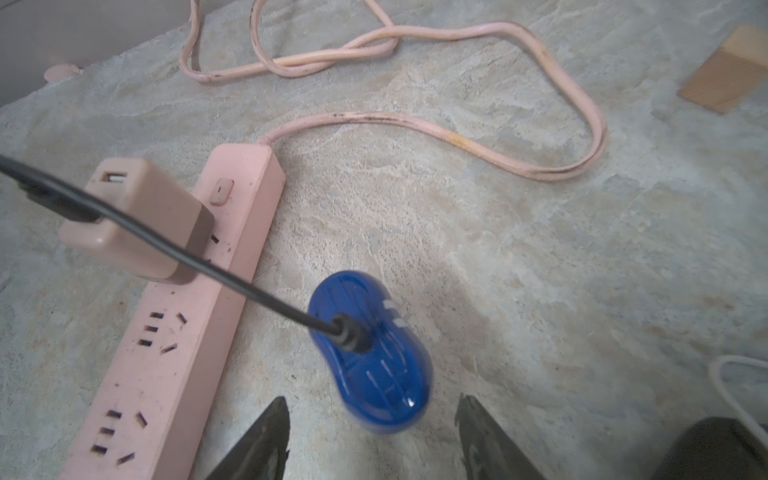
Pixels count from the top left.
[request] How big is the sideways gap from the hand to the pink power strip at 175,341, and which way?
[reply] 0.10 meters to the left
[request] sideways + vertical offset from gripper axis to the beige USB adapter at 164,205
[reply] 0.10 meters to the left, 0.05 meters up
[request] Along the viewing direction, how far away is the pink power strip at 175,341?
[reply] 0.13 meters
[request] Work out how far the beige USB adapter at 164,205 is from the camera's viewpoint.
[reply] 0.13 meters
